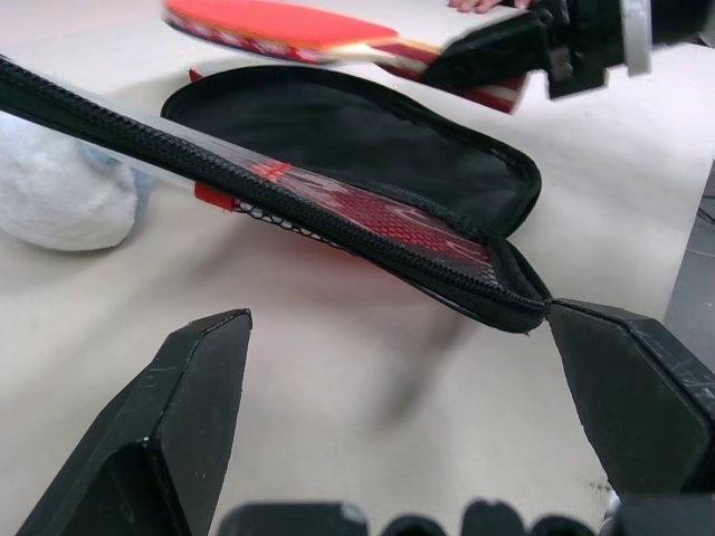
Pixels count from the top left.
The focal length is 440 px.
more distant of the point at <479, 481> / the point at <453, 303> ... The point at <479, 481>.
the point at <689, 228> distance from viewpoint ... 26 centimetres.
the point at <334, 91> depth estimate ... 33 centimetres.
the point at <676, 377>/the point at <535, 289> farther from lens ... The point at <535, 289>.
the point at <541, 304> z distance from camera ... 12 centimetres.
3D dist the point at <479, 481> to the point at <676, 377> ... 9 centimetres.
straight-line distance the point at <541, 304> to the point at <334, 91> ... 26 centimetres.
